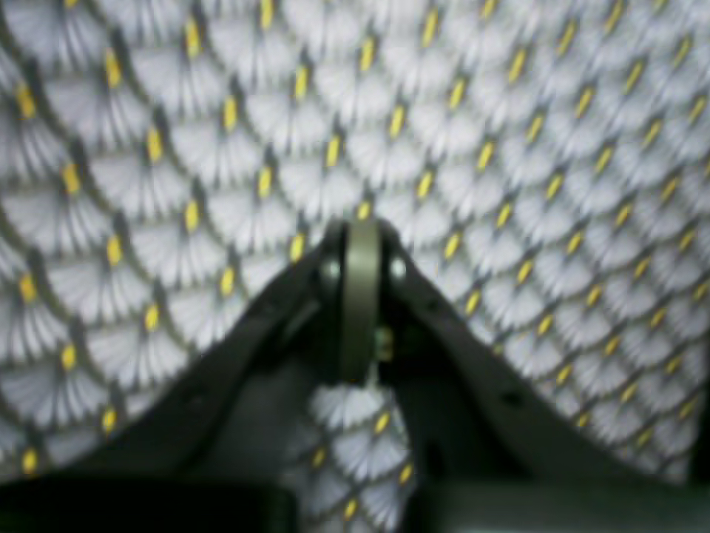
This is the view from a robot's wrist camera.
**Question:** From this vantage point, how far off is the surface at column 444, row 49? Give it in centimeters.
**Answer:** approximately 15.7 cm

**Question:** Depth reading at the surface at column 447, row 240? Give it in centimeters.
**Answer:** approximately 16.3 cm

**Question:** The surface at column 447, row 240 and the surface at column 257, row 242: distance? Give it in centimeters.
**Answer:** approximately 7.5 cm

